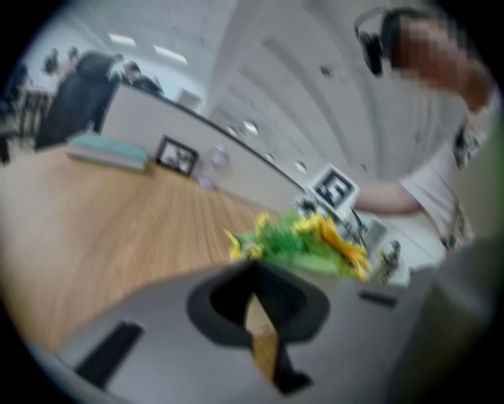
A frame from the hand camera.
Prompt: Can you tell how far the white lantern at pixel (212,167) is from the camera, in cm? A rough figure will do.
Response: 48 cm

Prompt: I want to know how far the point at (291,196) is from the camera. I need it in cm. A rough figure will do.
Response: 84 cm

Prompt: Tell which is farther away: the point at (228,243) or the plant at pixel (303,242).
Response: The point at (228,243)

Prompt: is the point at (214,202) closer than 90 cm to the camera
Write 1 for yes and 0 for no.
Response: 1

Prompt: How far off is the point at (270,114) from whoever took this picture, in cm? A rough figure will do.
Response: 414 cm

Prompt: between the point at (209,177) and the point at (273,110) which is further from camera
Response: The point at (273,110)

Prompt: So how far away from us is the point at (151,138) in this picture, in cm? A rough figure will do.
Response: 35 cm

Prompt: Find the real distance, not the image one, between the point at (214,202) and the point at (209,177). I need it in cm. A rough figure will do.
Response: 15 cm

